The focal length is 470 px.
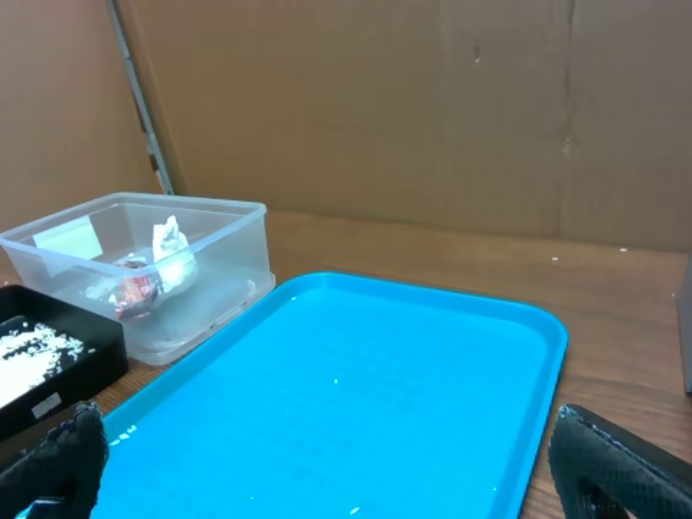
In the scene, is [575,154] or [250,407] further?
[575,154]

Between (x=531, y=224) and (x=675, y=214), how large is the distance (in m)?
0.150

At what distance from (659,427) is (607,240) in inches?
11.71

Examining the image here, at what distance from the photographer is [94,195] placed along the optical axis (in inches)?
39.08

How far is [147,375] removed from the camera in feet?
1.448

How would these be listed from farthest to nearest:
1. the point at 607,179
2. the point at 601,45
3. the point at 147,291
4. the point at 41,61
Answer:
the point at 41,61 > the point at 607,179 > the point at 601,45 > the point at 147,291

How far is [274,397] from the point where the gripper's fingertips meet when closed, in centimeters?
30.8

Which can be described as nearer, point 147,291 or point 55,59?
point 147,291

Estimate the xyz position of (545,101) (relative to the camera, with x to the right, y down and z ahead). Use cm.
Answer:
(22.7, -18.0, 53.9)

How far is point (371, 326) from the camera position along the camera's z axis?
46.4 cm

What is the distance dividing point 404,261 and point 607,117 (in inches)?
10.79

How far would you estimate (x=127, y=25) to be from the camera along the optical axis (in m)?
0.893

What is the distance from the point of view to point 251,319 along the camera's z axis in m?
0.492

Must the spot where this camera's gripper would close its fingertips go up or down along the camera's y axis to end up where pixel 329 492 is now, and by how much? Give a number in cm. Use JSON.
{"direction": "down", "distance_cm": 11.5}

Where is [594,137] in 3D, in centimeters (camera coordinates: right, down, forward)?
(27.6, -13.5, 52.8)

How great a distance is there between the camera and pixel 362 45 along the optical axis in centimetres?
63.2

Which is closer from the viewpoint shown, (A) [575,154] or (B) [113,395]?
(B) [113,395]

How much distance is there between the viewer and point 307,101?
28.40 inches

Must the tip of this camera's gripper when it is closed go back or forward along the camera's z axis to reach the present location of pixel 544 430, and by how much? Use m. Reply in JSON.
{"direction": "forward", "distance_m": 0.234}

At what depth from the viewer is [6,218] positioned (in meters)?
0.860

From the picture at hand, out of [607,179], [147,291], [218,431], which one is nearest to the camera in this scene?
[218,431]

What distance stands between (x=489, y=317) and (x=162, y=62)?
2.573ft

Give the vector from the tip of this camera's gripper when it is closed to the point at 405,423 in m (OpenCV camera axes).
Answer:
(0.048, 0.085, 0.249)

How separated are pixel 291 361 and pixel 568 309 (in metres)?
0.271

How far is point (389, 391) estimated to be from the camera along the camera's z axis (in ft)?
1.239

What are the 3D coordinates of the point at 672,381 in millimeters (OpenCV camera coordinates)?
(244, 91, 358)

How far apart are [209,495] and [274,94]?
61.7cm
